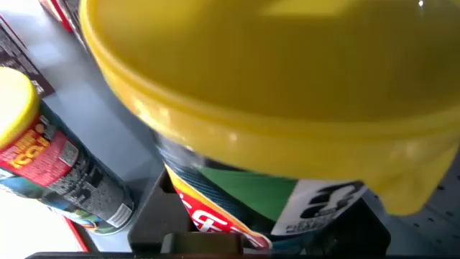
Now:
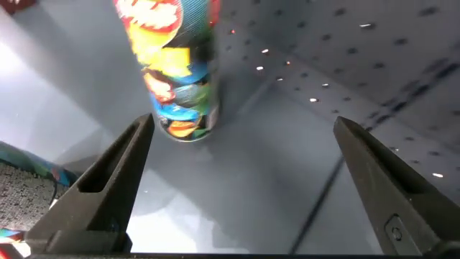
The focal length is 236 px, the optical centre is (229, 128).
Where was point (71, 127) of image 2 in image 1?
[130, 156]
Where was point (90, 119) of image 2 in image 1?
[144, 151]
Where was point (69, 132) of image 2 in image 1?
[128, 159]
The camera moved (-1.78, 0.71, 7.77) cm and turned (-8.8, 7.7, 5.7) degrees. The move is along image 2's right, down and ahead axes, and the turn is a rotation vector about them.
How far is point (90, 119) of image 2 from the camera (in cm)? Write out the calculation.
In image 1: (144, 151)
Lens distortion: small
Without the rotation = (144, 151) rotated by (8.8, -7.7, -5.7) degrees = (108, 125)
Parallax in x = 108 - 90 = 18 px
Pixels from centre = 108 - 229 = -121 px
Depth = (focal length * move right - pixels from centre * move ahead) / parallax = (236 * (-1.78) - (-121) * 7.77) / 18 = (-420.08 - (-940.17)) / 18 = 520.09 / 18 = 28.9 cm
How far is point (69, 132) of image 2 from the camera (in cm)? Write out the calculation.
In image 1: (128, 159)
Lens distortion: small
Without the rotation = (128, 159) rotated by (8.8, -7.7, -5.7) degrees = (92, 136)
Parallax in x = 92 - 69 = 23 px
Pixels from centre = 92 - 229 = -137 px
Depth = (focal length * move right - pixels from centre * move ahead) / parallax = (236 * (-1.78) - (-137) * 7.77) / 23 = (-420.08 - (-1064.49)) / 23 = 644.41 / 23 = 28.0 cm
